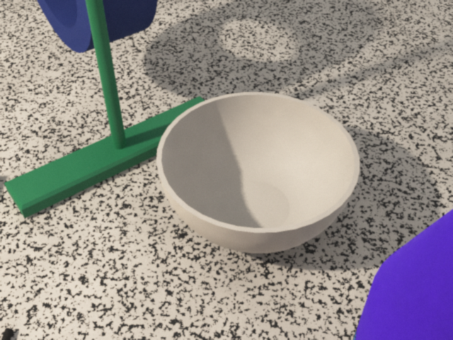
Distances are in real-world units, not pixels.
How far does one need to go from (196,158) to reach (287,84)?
135 mm

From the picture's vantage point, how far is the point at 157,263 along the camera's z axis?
337mm

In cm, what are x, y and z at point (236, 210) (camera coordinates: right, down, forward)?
(0.7, 2.7, 36.2)

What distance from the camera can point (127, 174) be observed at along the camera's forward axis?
390 millimetres

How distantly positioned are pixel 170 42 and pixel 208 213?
216mm

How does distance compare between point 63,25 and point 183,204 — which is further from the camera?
point 63,25

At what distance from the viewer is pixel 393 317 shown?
0.147m

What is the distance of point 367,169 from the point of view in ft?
1.295

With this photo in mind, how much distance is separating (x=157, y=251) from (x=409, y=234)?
0.161m

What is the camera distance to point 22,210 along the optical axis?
354 mm

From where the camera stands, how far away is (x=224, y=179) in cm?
38.0

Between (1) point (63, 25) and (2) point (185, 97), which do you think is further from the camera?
(2) point (185, 97)

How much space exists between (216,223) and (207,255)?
55mm

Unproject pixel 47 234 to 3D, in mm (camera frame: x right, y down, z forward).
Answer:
(-115, 41, 352)

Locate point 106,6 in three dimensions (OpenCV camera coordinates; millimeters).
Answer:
(-73, -99, 336)

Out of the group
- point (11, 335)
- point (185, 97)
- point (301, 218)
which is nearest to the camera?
point (11, 335)

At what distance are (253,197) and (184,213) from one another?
0.256 feet

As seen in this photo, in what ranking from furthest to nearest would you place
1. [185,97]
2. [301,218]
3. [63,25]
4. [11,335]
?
[185,97]
[63,25]
[301,218]
[11,335]

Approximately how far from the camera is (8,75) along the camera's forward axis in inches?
18.66

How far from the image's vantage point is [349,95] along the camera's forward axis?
45.5cm

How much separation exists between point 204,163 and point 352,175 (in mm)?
104

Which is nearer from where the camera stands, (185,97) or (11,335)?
(11,335)

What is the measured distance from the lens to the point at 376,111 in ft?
1.447
